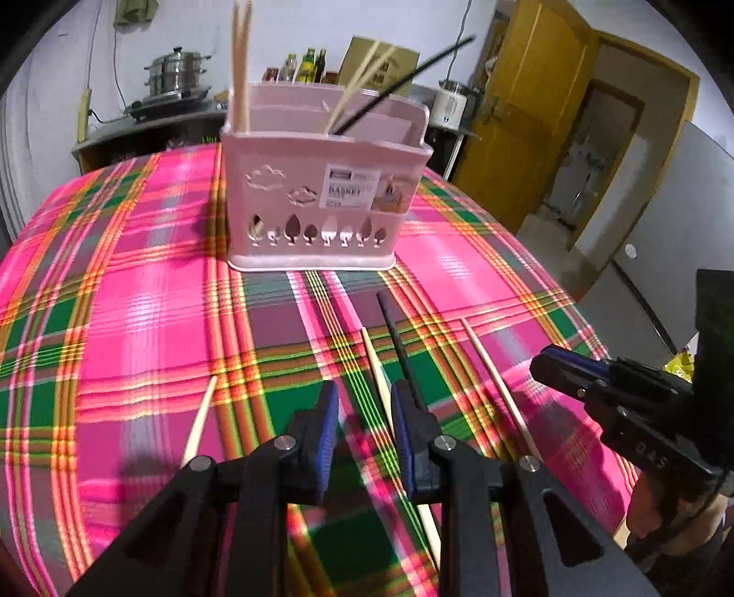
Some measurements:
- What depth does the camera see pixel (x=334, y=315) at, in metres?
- 0.199m.
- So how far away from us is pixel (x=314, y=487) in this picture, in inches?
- 2.6in.
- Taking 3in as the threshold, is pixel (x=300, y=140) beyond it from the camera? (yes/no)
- Yes.
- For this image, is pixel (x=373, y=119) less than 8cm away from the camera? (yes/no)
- No.
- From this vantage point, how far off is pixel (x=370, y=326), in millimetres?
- 200mm.
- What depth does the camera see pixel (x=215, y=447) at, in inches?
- 4.8in.
